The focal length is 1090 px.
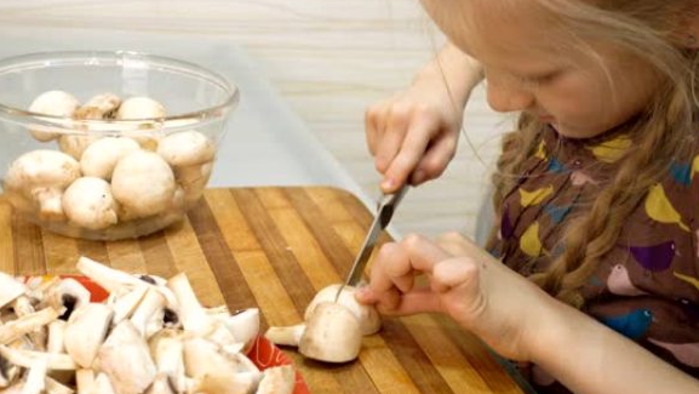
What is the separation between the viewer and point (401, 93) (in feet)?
3.30

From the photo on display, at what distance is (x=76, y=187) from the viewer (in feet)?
2.93

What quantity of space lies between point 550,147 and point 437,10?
0.28 meters

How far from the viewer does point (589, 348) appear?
77cm

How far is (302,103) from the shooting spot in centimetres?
156

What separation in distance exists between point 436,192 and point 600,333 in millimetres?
986

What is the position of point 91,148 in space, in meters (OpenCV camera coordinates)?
(-0.21, -0.04, 0.90)

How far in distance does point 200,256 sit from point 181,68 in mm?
235

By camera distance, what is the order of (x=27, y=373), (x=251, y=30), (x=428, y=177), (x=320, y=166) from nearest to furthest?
(x=27, y=373) < (x=428, y=177) < (x=320, y=166) < (x=251, y=30)

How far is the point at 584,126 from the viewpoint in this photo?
0.81 metres

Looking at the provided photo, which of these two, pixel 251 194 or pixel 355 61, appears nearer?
pixel 251 194

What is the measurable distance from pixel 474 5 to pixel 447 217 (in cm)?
111

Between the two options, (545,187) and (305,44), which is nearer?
(545,187)

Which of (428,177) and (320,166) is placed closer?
(428,177)

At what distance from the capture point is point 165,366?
65 centimetres

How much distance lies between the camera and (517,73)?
725 millimetres

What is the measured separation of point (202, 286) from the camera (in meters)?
0.86

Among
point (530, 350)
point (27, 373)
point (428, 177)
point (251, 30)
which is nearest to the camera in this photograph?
point (27, 373)

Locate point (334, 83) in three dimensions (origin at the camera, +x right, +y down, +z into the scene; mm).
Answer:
(-21, -165, 1567)

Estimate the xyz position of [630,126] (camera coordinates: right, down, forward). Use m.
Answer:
(0.22, -0.06, 0.85)

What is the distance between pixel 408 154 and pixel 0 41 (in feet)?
2.18

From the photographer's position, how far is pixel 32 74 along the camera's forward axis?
104 centimetres

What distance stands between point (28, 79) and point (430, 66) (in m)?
0.39
